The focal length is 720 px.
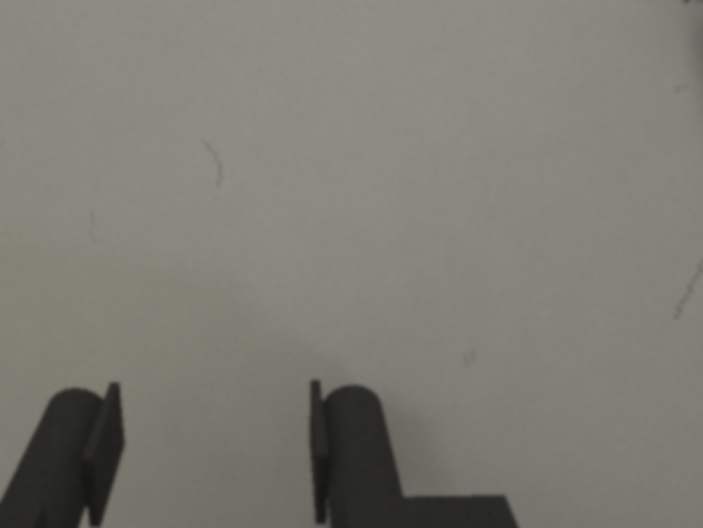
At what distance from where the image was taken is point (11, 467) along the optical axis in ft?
0.505

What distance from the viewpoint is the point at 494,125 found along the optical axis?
0.133 meters

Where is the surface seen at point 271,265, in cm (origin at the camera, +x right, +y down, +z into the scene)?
(-1.6, 0.0, 14.2)

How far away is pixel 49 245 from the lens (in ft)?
0.527

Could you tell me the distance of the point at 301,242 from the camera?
5.55 inches

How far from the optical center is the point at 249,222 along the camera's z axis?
145 millimetres

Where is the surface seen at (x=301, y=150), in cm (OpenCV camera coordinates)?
(-1.0, -2.3, 14.4)

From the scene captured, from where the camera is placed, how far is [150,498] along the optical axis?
142mm

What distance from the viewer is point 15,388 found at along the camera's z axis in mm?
157

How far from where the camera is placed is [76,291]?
0.156 meters

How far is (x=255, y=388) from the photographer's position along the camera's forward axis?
13.9 centimetres
